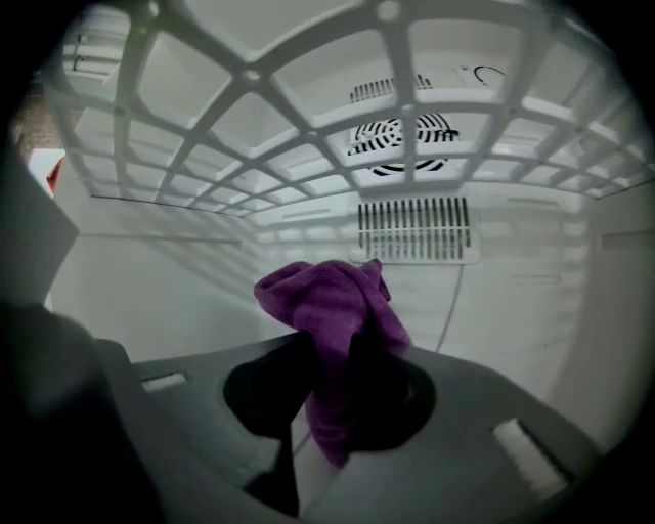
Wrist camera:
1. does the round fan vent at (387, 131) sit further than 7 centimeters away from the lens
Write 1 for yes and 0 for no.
1
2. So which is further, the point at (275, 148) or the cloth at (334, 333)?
The cloth at (334, 333).
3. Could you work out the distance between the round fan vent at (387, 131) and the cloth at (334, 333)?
15.3 centimeters.
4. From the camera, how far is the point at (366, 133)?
10.9 centimeters.
